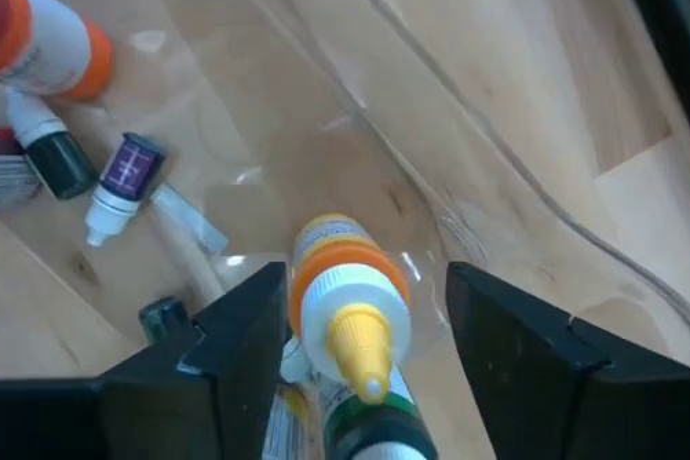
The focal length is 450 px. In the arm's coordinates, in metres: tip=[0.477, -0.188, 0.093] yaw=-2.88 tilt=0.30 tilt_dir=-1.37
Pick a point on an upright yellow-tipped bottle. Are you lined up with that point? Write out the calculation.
Upright yellow-tipped bottle: pixel (353, 318)
Going straight down, the gripper lands at: (377, 288)
Offset right in the picture: about -0.006 m
Offset up in the picture: about -0.007 m
Picture right, in the arm's axes = (cos(yaw), sin(yaw)) = (cos(-2.88), sin(-2.88)) = (-0.966, -0.259)
Picture up, in the arm's axes = (-sin(yaw), cos(yaw)) = (0.259, -0.966)
Move = offset right * picture right + offset up * picture up = -0.006 * (-0.966, -0.259) + (-0.007) * (0.259, -0.966) = (0.004, 0.008) m
New position = tip + move = (0.477, -0.188) + (0.004, 0.008) = (0.481, -0.180) m
Distance to move = sqrt(0.004^2 + 0.008^2) = 0.009 m
Lined up (within 0.02 m)? 0.009 < 0.02, so yes
